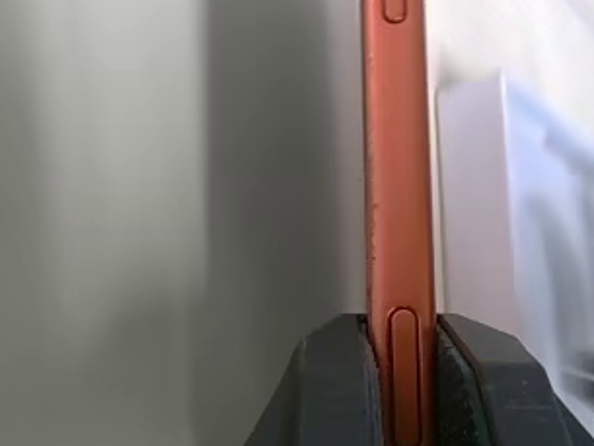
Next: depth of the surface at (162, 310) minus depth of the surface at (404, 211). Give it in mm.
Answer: 32 millimeters
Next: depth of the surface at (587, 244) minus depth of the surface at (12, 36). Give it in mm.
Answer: 164 millimeters
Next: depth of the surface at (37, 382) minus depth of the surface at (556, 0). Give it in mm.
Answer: -225 millimeters
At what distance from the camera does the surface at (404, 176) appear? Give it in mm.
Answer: 92 millimeters
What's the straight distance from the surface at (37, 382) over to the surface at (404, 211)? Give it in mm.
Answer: 55 millimeters
